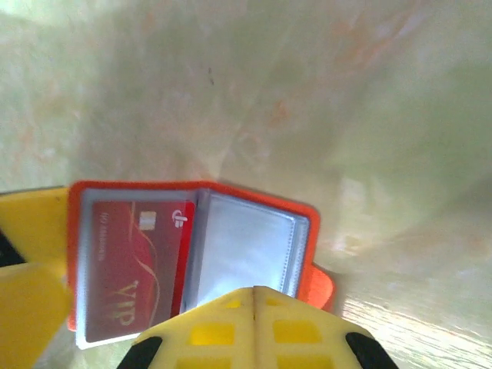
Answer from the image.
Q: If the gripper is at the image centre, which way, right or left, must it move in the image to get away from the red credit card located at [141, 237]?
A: Right
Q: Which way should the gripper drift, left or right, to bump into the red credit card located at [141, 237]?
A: Left
